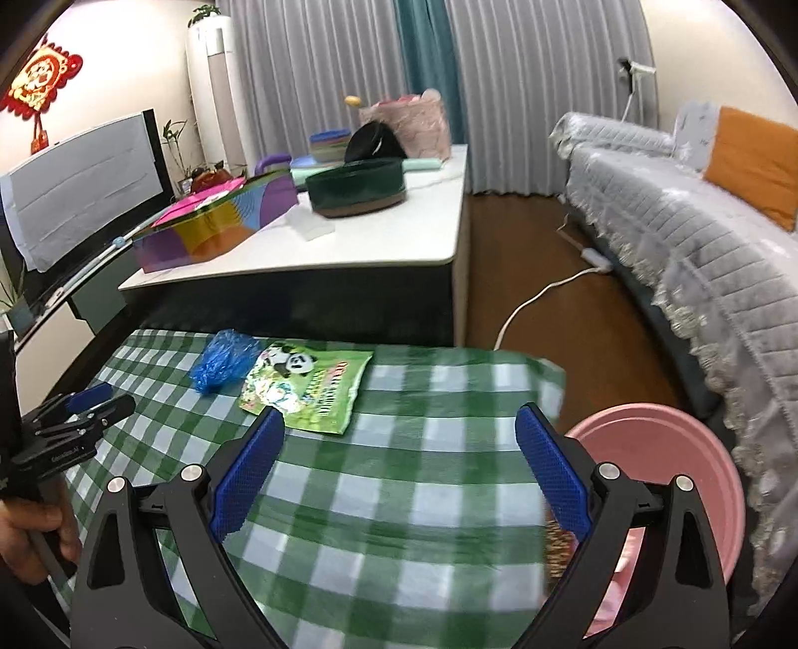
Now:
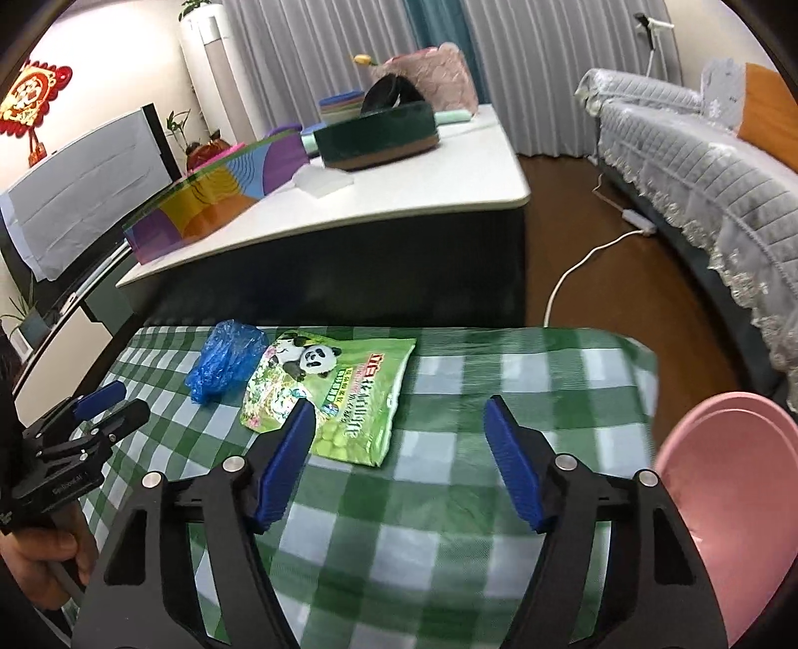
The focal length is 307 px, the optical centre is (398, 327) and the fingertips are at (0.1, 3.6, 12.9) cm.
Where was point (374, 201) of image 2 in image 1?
[349, 250]
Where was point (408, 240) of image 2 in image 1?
[370, 281]
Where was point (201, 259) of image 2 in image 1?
[206, 279]
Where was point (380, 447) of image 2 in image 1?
[343, 422]
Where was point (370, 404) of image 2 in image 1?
[337, 395]
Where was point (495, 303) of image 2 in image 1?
[433, 330]
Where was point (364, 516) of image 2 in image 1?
[329, 469]
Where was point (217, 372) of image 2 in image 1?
[220, 369]
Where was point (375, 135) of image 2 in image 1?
[354, 187]
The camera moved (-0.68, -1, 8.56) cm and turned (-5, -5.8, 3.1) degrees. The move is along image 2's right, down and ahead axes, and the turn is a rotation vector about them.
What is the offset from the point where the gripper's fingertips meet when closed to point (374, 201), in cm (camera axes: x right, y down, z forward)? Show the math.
In image 1: (349, 250)
Lens distortion: too large to triangulate
Estimated depth ≈ 19.5 cm
Right of the camera ≈ -1.6 cm
Down from the camera ≈ -8.5 cm
From the fingertips = (right, down, depth) − fingertips = (-1.6, -8.5, 19.5) − (0.1, 3.6, 12.9) = (-1.7, -12.1, 6.6) cm
Is that point where the fingertips would close? no
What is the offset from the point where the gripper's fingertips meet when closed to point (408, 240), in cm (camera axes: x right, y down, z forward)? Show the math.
In image 1: (370, 281)
Lens distortion: too large to triangulate
Estimated depth ≈ 18.5 cm
Right of the camera ≈ 0.6 cm
Down from the camera ≈ -5.4 cm
From the fingertips = (right, down, depth) − fingertips = (0.6, -5.4, 18.5) − (0.1, 3.6, 12.9) = (0.5, -9.0, 5.6) cm
Is that point where the fingertips would close? no
